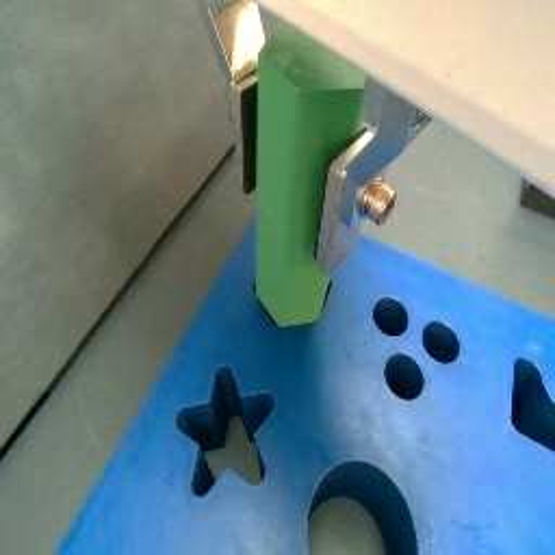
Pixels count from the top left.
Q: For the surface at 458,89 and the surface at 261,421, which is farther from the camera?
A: The surface at 261,421.
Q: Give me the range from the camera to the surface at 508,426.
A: 15.3 centimetres.
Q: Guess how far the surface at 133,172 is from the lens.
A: 26.1 centimetres.
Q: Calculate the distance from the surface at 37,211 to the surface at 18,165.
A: 2.3 centimetres.
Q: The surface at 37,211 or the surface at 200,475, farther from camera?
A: The surface at 37,211.
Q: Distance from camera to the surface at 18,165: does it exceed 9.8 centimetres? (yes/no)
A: Yes.
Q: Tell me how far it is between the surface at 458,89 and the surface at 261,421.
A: 14.7 centimetres.
